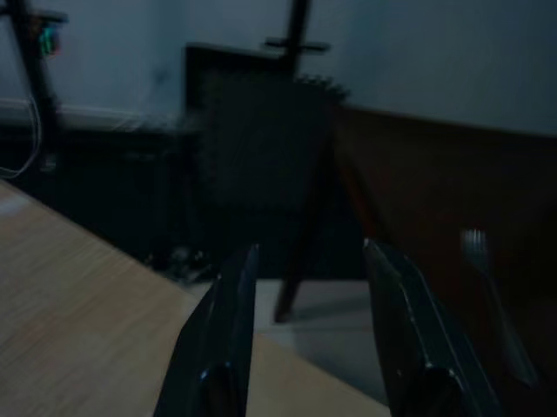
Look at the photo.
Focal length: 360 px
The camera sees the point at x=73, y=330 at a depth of 239 mm.
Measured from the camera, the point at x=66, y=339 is 234 mm away.
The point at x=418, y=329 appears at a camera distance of 71 mm.
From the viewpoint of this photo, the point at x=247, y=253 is 103 mm away.
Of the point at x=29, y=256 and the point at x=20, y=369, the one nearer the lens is the point at x=20, y=369.
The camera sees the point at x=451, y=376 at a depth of 63 mm.
